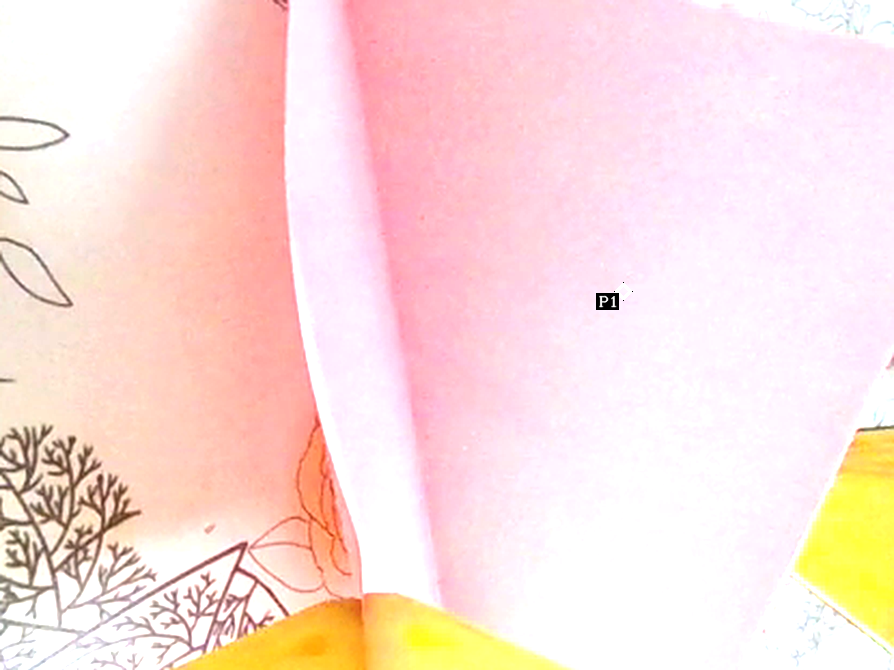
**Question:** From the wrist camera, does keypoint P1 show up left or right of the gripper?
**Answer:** right

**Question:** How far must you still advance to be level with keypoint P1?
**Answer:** 0.034 metres

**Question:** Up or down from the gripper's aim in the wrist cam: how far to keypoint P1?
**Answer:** 0.028 metres up

